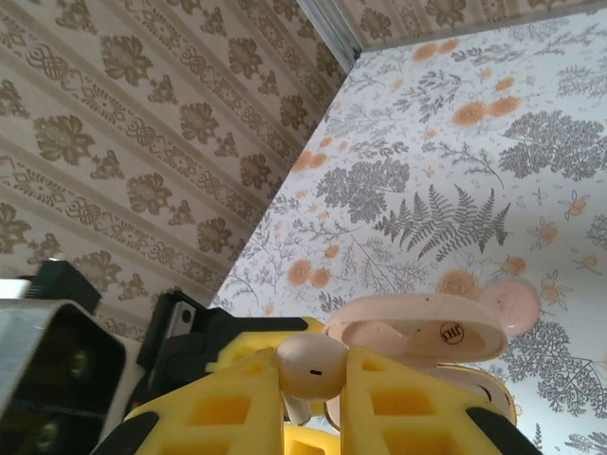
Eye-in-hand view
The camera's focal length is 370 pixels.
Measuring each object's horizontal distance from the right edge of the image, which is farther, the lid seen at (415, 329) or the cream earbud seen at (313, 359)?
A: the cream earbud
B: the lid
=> A: the cream earbud
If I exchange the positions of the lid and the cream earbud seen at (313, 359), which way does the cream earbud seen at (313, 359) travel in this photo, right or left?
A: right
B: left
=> A: right
